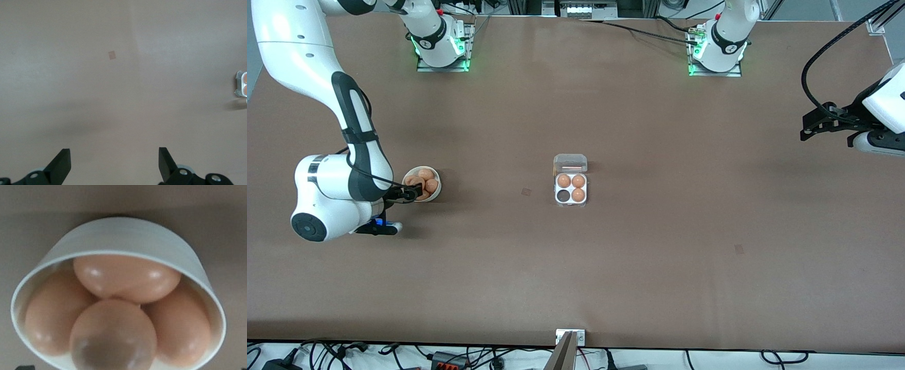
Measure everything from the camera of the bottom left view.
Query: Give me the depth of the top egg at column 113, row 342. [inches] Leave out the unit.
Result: 6.6
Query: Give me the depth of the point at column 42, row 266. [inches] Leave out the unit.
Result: 6.8
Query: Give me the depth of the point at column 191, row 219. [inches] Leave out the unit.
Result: 7.7
